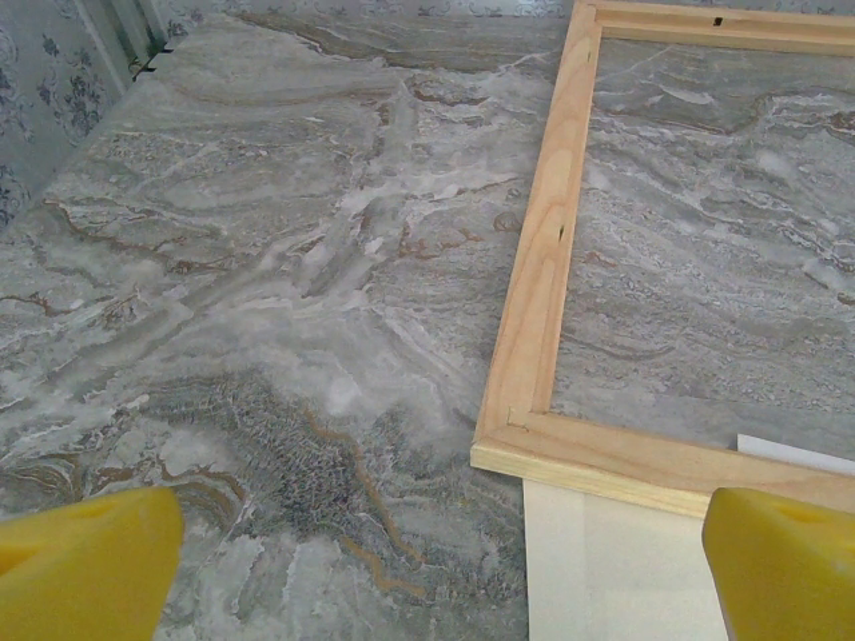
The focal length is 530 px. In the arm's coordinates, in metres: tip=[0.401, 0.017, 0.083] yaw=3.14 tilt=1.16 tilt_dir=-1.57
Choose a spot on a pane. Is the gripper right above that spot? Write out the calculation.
Pane: at (708, 327)
Where the gripper would land: (447, 605)
Offset right in the image ~ 0.099 m
Offset up in the image ~ 0.091 m
Image right, in the arm's axes = (cos(yaw), sin(yaw)) = (cos(3.14), sin(3.14)) = (-1.000, 0.002)
Image up, in the arm's axes = (-sin(yaw), cos(yaw)) = (-0.002, -1.000)
Move = offset right * image right + offset up * image up = 0.099 * (-1.000, 0.002) + 0.091 * (-0.002, -1.000) = (-0.099, -0.091) m
New position = tip + move = (0.401, 0.017) + (-0.099, -0.091) = (0.302, -0.074) m
Distance to move = sqrt((-0.099)**2 + (-0.091)**2) = 0.134 m
Lined up (within 0.02 m)? 0.134 >= 0.02, so no
